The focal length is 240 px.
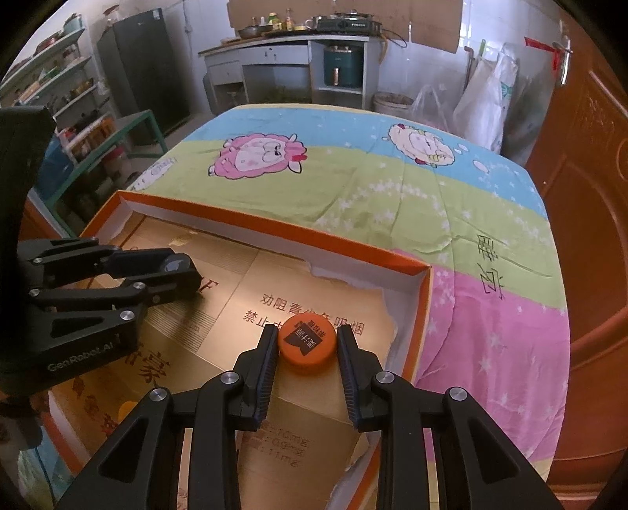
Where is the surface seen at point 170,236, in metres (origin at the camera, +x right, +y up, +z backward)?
(-0.120, 0.028, -0.185)

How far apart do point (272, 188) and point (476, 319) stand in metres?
0.199

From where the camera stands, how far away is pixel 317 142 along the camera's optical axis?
257 millimetres

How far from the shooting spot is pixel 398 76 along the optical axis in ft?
3.891

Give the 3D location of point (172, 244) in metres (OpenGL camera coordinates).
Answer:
(-0.115, 0.021, -0.180)

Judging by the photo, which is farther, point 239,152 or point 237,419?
point 239,152

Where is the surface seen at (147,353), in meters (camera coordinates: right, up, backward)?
(-0.107, -0.056, -0.126)

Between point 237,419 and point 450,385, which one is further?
point 450,385

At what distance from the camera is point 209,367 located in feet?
0.402

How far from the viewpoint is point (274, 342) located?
11.0 centimetres

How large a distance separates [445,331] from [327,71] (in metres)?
1.585

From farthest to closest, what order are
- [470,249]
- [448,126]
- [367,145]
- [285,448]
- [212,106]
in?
[212,106] > [448,126] > [367,145] > [470,249] > [285,448]

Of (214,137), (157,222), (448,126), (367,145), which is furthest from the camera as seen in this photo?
(448,126)

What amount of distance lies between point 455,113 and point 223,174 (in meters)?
1.276

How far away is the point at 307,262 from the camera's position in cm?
15.9

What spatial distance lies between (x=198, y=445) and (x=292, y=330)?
3.04 inches

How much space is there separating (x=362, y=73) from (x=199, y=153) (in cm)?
135.0

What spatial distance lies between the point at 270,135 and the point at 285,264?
0.698 ft

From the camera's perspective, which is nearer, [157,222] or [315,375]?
[315,375]

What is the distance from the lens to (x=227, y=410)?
0.212 ft

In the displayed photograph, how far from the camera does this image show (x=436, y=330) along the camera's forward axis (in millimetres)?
133

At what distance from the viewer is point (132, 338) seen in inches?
3.07

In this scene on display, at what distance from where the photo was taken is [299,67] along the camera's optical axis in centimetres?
127.5
